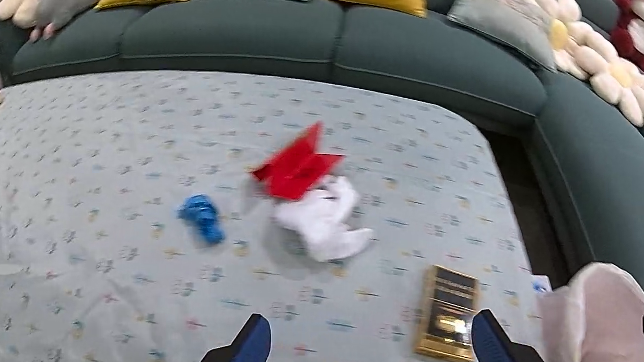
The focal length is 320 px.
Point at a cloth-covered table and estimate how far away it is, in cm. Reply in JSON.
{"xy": [106, 181], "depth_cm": 29.2}
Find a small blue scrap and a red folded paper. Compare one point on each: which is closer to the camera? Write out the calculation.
Small blue scrap: at (200, 217), depth ~ 28.1 cm
Red folded paper: at (296, 165), depth ~ 35.8 cm
Compare the depths: 28.1 < 35.8
Closer: small blue scrap
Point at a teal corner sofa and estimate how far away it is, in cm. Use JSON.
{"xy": [367, 41], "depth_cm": 79.4}
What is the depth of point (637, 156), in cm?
78.2
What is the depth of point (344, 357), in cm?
25.8
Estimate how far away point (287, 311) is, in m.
0.270
